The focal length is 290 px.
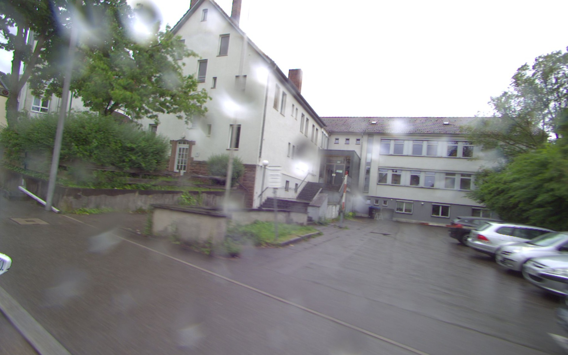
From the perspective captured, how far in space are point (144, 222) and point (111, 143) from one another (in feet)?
9.43

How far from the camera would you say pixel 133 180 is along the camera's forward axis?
10.5 meters

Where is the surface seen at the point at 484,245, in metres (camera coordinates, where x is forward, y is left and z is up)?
(10.89, -7.44, -2.17)

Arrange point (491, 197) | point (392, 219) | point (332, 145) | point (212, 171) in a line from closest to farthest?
point (212, 171)
point (491, 197)
point (392, 219)
point (332, 145)

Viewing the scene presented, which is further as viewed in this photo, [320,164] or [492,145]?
[320,164]

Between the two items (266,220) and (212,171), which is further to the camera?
(212,171)

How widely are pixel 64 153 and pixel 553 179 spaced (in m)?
19.6

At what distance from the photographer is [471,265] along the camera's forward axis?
982 centimetres

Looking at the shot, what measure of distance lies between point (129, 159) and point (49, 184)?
2.27 m

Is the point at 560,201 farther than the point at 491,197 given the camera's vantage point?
No

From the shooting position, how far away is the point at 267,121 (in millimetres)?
19394

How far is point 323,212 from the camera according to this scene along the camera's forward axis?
17664mm

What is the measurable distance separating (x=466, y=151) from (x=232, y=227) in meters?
35.6

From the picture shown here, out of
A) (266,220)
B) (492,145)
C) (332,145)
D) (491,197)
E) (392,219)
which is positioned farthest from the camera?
(332,145)

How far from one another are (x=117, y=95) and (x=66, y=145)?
213 centimetres

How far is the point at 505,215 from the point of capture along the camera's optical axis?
20206 mm

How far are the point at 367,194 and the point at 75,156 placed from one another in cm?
3017

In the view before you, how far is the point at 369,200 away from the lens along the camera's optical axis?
39117 mm

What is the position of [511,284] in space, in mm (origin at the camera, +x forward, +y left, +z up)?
(7665, -5930, -2495)

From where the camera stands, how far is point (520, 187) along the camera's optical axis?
15.2 m

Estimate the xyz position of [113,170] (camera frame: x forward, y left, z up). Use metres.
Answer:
(9.62, 5.66, 0.47)

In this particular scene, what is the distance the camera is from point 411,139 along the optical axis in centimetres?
3288

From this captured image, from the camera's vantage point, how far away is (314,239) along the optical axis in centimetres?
1086
